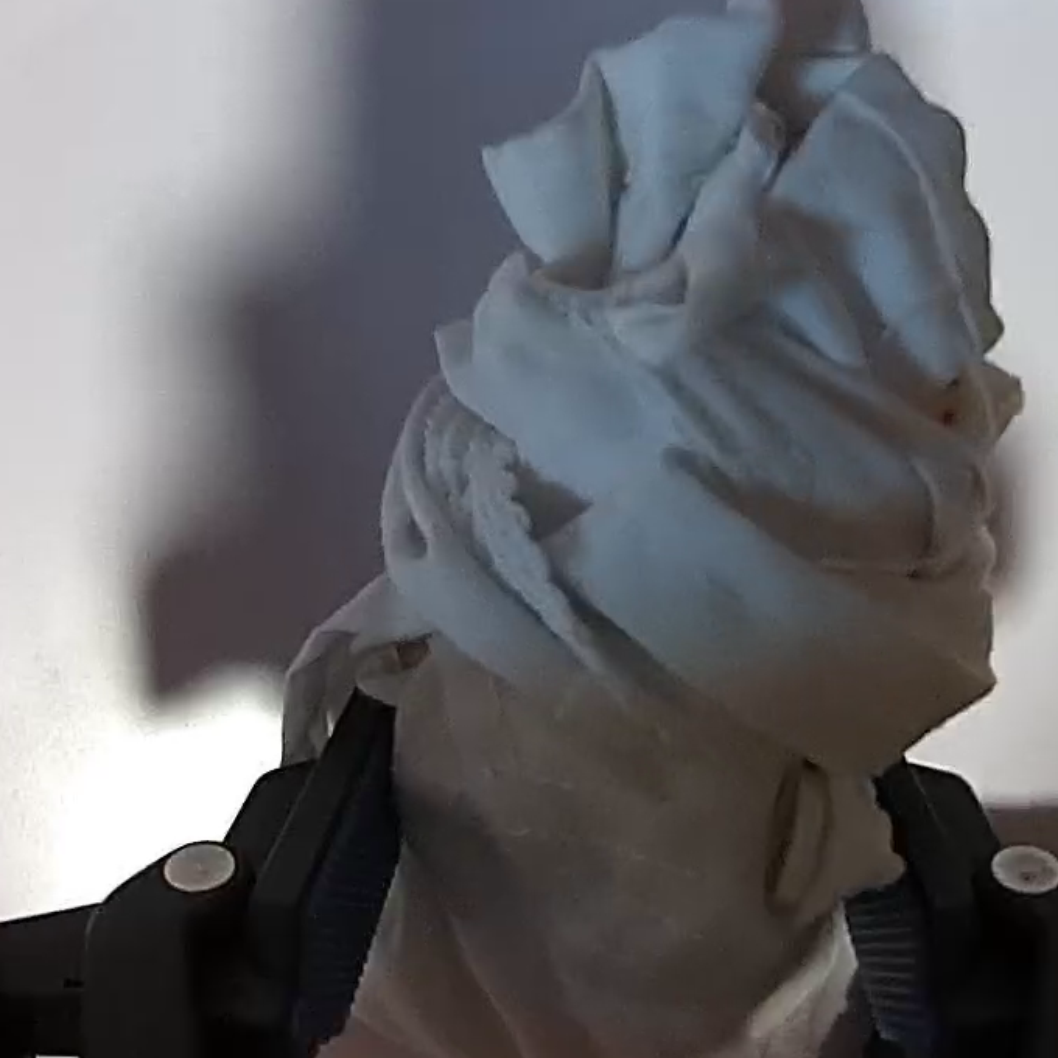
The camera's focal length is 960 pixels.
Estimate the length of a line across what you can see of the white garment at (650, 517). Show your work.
Real size ≈ 6.4 cm
Edges: (407, 425), (990, 646)
Size in pixels = √((990 - 407)² + (646 - 425)²) = 623 px
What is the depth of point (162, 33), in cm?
13.2
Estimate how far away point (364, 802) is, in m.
0.089
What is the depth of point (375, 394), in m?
0.140
